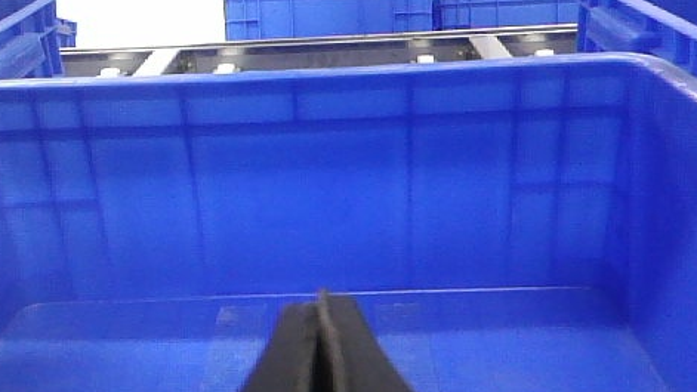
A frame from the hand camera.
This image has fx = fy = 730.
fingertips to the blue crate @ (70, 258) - 0.417 m
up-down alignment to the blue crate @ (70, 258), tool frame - down by 0.169 m
